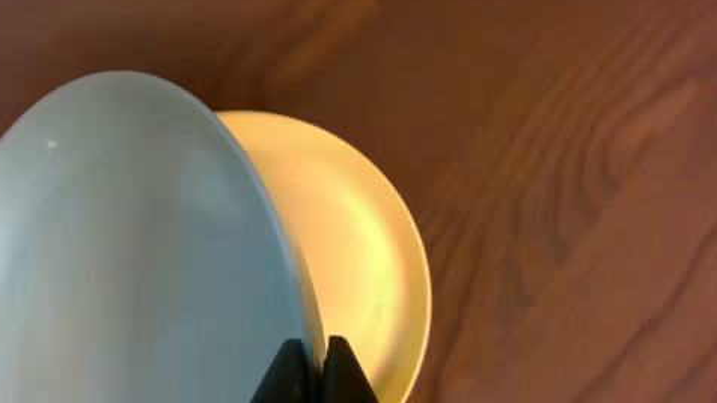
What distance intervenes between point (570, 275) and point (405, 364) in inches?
3.98

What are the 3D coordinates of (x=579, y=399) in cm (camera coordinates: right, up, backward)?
(10.4, -9.4, -24.3)

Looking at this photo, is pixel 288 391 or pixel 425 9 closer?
pixel 288 391

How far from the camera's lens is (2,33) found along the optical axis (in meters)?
0.29

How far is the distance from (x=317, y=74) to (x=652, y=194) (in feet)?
0.67

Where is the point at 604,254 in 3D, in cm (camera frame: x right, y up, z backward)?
(13.0, -2.8, -27.3)

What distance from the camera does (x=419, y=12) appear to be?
0.33m

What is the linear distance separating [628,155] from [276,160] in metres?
0.20

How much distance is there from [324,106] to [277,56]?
0.05 m

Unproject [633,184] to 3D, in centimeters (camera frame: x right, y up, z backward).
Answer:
(15.4, 1.0, -29.1)

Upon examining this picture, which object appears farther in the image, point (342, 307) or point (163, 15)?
point (163, 15)

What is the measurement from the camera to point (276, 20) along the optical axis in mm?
315

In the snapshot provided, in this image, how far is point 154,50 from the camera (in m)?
0.30

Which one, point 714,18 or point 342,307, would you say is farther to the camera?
point 714,18

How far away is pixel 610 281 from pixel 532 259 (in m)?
0.04

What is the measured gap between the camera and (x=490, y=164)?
28.8 centimetres

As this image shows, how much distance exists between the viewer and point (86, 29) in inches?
11.83

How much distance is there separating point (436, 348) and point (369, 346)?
0.108 feet

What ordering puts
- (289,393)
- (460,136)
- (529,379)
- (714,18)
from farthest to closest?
(714,18) > (460,136) > (529,379) > (289,393)

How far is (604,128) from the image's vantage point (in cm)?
30.4

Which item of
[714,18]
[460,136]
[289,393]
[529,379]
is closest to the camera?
[289,393]

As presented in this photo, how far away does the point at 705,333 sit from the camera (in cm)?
26.1

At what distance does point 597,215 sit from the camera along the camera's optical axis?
11.09 inches
